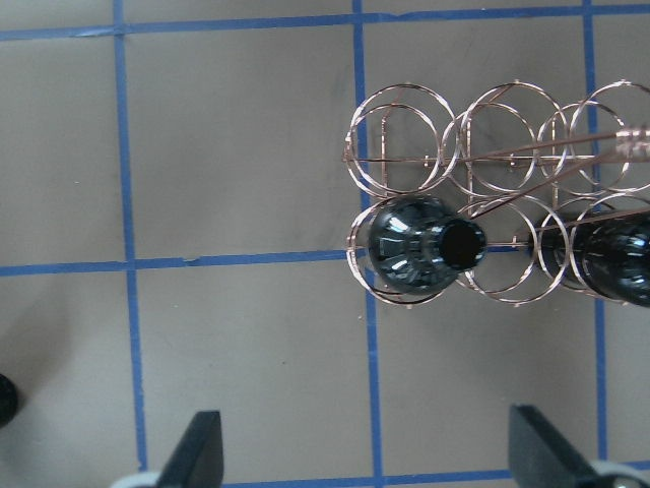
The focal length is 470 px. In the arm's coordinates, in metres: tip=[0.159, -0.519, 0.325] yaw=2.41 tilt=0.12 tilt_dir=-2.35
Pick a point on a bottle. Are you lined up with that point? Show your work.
Bottle: pixel (443, 249)
Where the gripper would land: (339, 308)
Offset right in the image ≈ 0.045 m
Offset up in the image ≈ 0.056 m
Image right, in the arm's axes = (cos(yaw), sin(yaw)) = (cos(2.41), sin(2.41)) = (-0.744, 0.668)
Image up, in the arm's axes = (-sin(yaw), cos(yaw)) = (-0.668, -0.744)
Move = offset right * image right + offset up * image up = 0.045 * (-0.744, 0.668) + 0.056 * (-0.668, -0.744) = (-0.071, -0.012) m
New position = tip + move = (0.159, -0.519) + (-0.071, -0.012) = (0.088, -0.531) m
Distance to move = sqrt((-0.071)^2 + (-0.012)^2) = 0.072 m
Lined up (within 0.02 m)? 0.072 >= 0.02, so no
